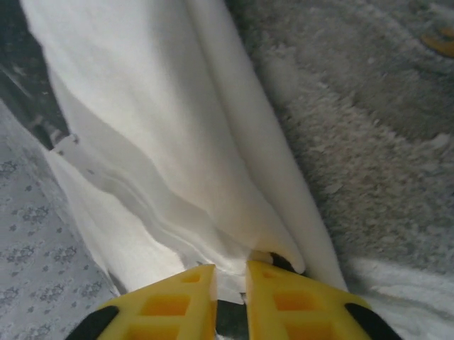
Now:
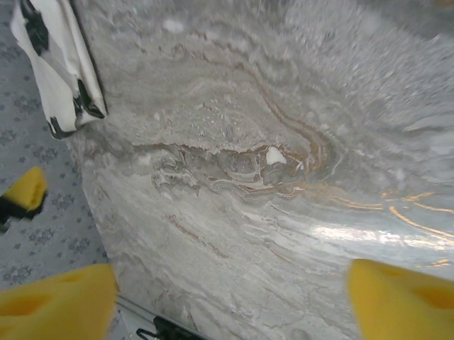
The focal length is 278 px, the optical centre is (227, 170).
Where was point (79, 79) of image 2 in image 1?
out of view
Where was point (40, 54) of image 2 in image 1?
out of view
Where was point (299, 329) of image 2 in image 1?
out of view
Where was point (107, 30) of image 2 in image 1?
out of view
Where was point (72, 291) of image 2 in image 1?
on the gripper
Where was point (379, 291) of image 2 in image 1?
on the gripper
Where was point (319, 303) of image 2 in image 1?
out of view
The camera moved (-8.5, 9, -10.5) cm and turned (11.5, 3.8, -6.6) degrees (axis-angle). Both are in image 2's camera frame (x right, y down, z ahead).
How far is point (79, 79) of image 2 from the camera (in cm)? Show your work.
Match in image 1: out of view, so can't triangulate
Depth by eye: about 41.3 cm
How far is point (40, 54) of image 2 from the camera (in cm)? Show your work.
Match in image 1: out of view, so can't triangulate
Depth by eye: about 44.7 cm
